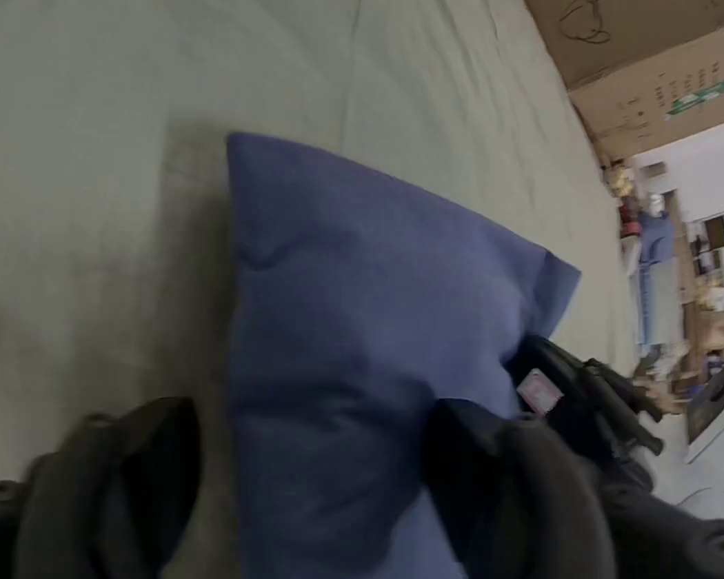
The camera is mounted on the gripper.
Q1. For this photo, is the spot at (78,36) or the spot at (200,44) closer to the camera? Reply in plain English.
A1. Looks like the spot at (78,36).

Q2. Estimate the distance from the camera to the spot at (132,326). A rough figure will do. Reply in plain English.
A2. Roughly 92 mm from the viewpoint.

Q3. Which is closer: the spot at (264,104), the spot at (138,158)? Reply in plain English.
A3. That would be the spot at (138,158).

Q4. Estimate the distance from the camera to the spot at (287,293). A rough figure will do. Reply in plain English.
A4. 106 mm.

Q5. Tell me how far it is between the spot at (74,152) and the spot at (78,36). A rough figure will do. Reply in plain English.
A5. Estimated: 42 mm.

Q6. Give the depth of the spot at (74,152) relative to the camera. A rough figure will do. Reply in plain English.
A6. 82 mm.

